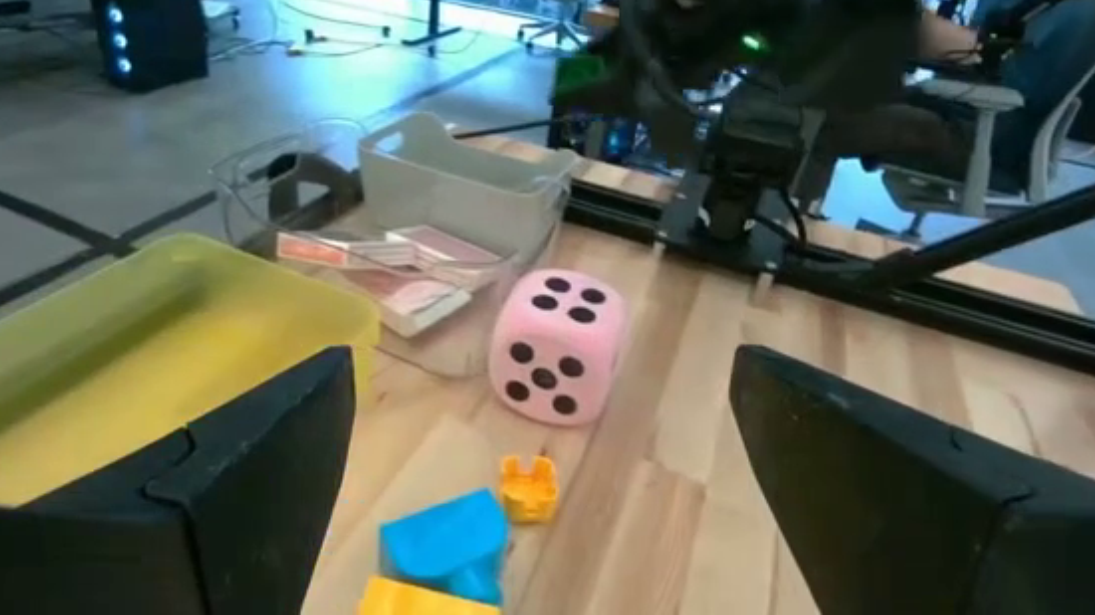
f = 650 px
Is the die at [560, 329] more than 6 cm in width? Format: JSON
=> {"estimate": true}
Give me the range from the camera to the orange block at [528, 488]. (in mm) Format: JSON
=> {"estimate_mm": 378}
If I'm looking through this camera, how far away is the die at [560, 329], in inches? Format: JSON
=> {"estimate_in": 16.0}
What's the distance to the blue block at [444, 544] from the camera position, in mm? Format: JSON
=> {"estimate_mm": 322}
